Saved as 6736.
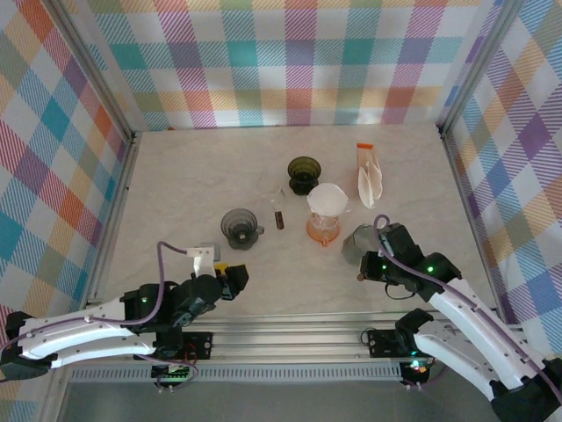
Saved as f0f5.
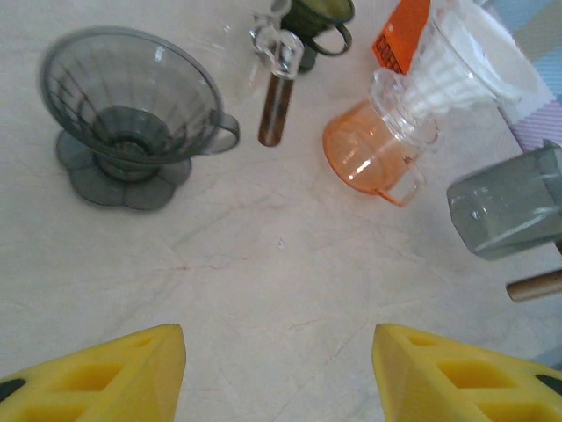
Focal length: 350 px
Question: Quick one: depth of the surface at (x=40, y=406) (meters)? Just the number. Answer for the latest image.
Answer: 0.057

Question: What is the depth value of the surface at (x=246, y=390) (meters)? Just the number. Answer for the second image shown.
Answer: 0.240

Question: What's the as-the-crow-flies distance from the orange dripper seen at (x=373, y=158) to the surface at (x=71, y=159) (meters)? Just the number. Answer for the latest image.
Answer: 0.267

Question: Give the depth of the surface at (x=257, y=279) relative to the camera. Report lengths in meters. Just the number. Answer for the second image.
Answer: 0.281

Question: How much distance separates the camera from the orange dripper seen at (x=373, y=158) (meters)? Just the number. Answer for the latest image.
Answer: 0.348

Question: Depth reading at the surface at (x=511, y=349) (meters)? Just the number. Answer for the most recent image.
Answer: 0.388

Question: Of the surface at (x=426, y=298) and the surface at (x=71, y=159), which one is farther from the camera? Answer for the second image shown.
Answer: surface at (x=426, y=298)

